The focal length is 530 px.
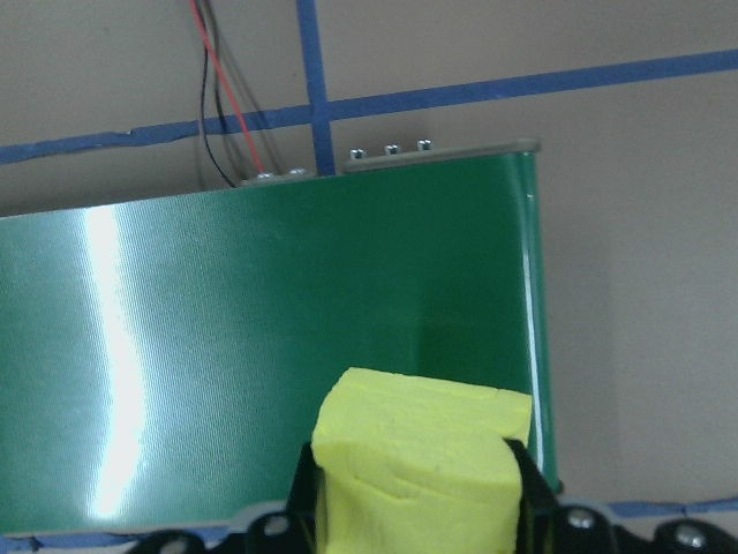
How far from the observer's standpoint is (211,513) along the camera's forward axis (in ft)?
0.785

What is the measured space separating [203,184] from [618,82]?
0.741 feet

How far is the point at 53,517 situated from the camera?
246 millimetres

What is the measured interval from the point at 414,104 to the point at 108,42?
0.171m

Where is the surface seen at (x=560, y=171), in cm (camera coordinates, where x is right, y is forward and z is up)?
(9.8, 27.9, 5.5)

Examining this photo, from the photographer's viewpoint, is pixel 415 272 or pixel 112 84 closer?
pixel 415 272

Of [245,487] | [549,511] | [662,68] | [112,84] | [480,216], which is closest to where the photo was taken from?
[549,511]

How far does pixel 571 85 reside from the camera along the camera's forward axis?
0.273 m

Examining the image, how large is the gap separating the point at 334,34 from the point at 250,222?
12.2cm

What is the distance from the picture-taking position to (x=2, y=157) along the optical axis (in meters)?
0.303

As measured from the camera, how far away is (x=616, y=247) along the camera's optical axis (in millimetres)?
281

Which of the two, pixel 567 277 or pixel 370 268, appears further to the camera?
pixel 567 277

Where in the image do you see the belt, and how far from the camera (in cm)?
[266, 347], 23.1 cm

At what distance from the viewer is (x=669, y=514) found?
297 mm

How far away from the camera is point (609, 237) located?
0.281m

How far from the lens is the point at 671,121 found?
0.271 metres

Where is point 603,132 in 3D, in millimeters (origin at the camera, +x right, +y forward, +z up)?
(119, 275, 74)

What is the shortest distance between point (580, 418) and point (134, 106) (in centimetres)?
30.1
